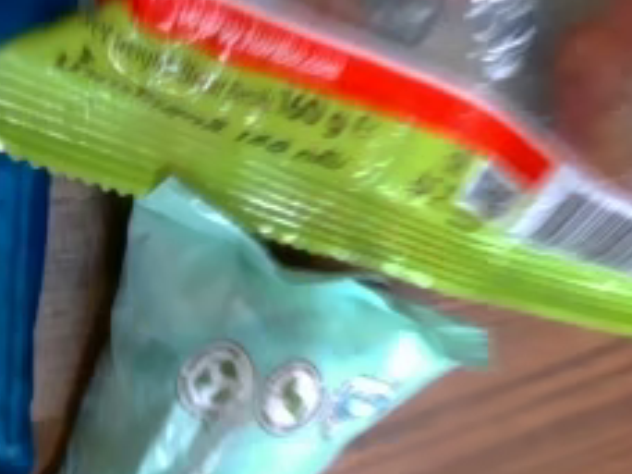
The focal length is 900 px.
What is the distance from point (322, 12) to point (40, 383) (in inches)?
4.18

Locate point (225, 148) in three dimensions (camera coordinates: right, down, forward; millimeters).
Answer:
(-14, -14, 143)

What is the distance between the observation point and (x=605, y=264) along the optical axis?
0.169 m

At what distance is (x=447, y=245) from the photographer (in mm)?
163

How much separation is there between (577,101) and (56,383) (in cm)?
12.2

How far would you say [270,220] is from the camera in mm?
153

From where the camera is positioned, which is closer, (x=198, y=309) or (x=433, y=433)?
(x=198, y=309)

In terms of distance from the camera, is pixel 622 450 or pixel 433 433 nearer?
pixel 433 433

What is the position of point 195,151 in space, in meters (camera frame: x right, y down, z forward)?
(-0.018, -0.013, 0.143)

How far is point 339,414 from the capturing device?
6.71 inches

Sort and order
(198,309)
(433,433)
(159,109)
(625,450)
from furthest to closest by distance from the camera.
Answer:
(625,450) > (433,433) > (198,309) > (159,109)

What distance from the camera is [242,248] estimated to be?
15.7 centimetres

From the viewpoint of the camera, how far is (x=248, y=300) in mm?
160

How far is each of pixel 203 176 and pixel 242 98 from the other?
15 millimetres

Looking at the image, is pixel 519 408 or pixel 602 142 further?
pixel 519 408

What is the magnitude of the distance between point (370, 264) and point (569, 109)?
0.145 feet

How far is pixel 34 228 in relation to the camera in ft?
0.488

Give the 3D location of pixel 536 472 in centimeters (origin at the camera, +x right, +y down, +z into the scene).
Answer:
(6.4, 6.8, 25.2)

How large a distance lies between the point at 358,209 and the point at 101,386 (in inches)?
2.41

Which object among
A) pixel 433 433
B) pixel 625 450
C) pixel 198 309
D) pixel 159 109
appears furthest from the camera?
pixel 625 450

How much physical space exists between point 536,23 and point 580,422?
139mm

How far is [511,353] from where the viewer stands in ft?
0.744

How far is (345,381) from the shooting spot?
16.8cm
